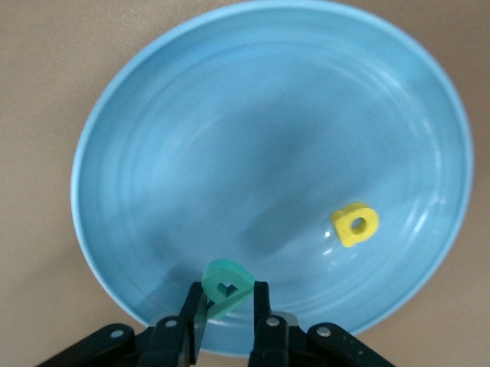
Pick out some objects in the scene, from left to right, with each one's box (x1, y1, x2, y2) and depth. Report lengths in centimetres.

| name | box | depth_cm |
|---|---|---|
| blue plate | [71, 0, 472, 333] | 15.6 |
| yellow plastic letter | [331, 203, 379, 248] | 17.5 |

